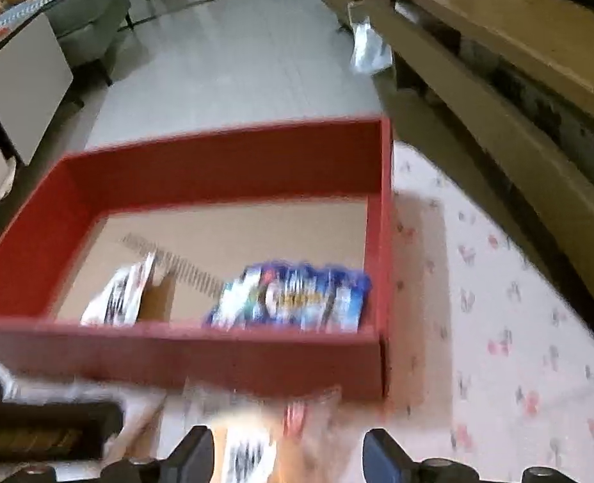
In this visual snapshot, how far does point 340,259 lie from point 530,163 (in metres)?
0.176

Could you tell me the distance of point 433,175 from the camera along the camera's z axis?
38.7 centimetres

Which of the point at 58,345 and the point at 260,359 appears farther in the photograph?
the point at 58,345

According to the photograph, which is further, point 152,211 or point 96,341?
point 152,211

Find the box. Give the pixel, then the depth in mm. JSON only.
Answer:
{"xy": [181, 351], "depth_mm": 237}

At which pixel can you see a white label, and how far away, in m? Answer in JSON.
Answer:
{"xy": [258, 460], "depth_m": 0.196}

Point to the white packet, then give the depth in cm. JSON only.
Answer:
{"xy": [127, 290], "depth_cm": 31.8}

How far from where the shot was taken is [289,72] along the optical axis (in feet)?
4.273

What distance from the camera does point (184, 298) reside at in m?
0.329

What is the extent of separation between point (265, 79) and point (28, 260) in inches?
41.98

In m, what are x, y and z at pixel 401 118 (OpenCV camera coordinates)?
(0.170, -0.208, 0.762)

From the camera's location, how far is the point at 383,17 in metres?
0.669

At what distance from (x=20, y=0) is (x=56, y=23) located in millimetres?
322

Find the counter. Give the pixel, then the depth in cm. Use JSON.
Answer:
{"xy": [539, 383], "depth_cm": 24.1}

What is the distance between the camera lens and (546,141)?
13.19 inches

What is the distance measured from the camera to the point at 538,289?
0.948 ft

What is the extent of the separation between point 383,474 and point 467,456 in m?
0.147

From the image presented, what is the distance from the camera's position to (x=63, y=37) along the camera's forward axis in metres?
1.349

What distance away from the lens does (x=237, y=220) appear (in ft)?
1.246

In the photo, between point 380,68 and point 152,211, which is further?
point 380,68

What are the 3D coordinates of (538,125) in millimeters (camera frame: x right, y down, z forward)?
(218, -114, 389)
